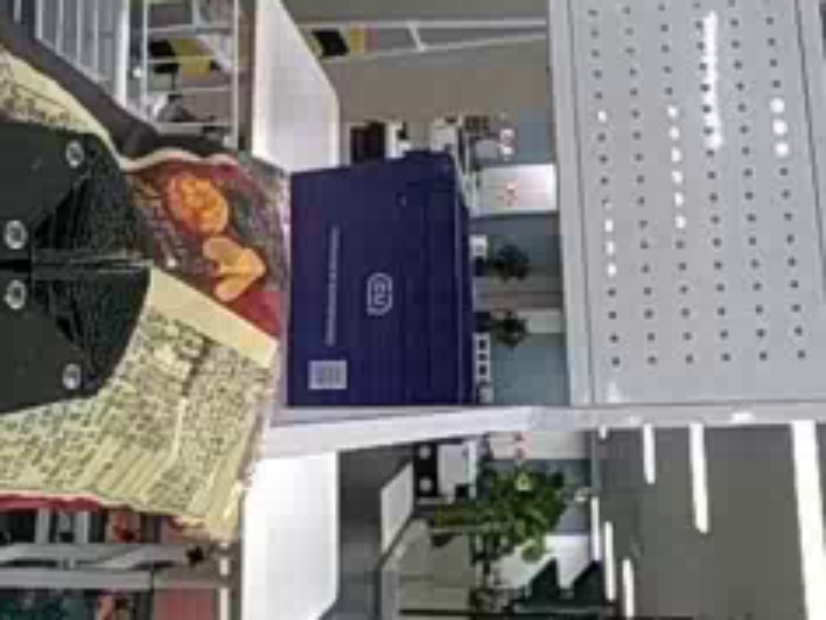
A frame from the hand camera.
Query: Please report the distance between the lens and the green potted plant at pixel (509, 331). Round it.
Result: About 13.34 metres.
